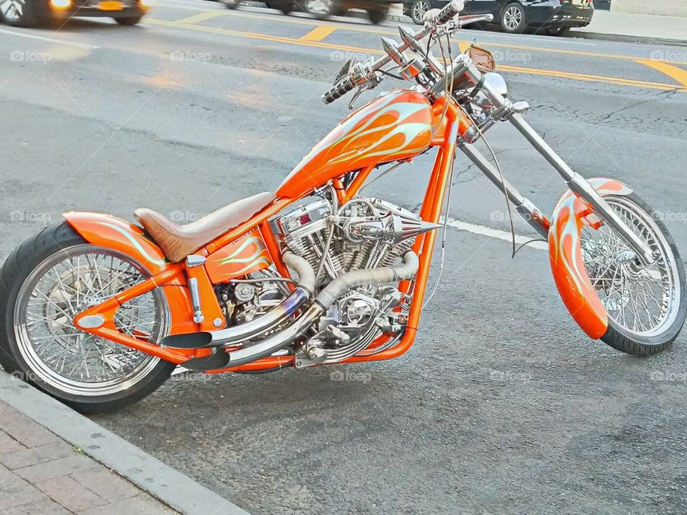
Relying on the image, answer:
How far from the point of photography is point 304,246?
4.19 m

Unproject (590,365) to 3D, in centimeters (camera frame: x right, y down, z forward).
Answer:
(122, 54, 490)

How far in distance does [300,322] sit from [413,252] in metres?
0.62

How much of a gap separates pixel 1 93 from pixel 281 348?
8.43m

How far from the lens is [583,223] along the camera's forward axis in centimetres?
490

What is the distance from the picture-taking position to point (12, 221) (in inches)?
274

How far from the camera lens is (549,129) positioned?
1037 centimetres

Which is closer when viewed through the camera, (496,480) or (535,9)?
(496,480)

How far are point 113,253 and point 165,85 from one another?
843 cm

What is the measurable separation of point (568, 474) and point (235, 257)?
160 cm

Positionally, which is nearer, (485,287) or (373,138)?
(373,138)

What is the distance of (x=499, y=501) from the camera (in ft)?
12.2

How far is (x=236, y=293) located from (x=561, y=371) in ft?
5.57

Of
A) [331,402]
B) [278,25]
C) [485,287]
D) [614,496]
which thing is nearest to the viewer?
[614,496]

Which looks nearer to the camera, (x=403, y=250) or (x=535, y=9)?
(x=403, y=250)

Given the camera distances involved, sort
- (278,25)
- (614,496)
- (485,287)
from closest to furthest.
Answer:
(614,496)
(485,287)
(278,25)

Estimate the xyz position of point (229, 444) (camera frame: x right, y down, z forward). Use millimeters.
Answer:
(-470, 773, 4088)

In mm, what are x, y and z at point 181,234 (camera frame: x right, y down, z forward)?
(-666, -94, 4077)

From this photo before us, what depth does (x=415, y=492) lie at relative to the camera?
376 centimetres

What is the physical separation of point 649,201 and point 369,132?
172 inches

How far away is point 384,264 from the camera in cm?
432

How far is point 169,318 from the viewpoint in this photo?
418 centimetres

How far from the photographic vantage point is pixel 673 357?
197 inches
